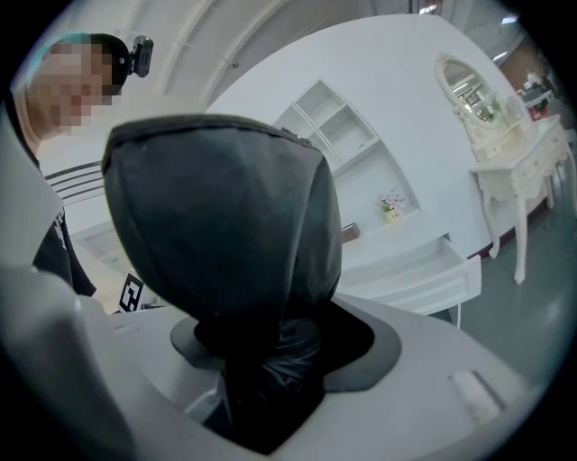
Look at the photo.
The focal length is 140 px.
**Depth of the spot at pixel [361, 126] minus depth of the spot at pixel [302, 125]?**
-314 mm

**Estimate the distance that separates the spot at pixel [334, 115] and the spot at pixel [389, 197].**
655 mm

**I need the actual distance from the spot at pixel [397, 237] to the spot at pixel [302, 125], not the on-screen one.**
1177 mm

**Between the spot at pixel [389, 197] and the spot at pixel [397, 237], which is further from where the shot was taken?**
the spot at pixel [389, 197]

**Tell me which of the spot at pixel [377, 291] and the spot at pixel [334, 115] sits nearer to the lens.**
the spot at pixel [377, 291]

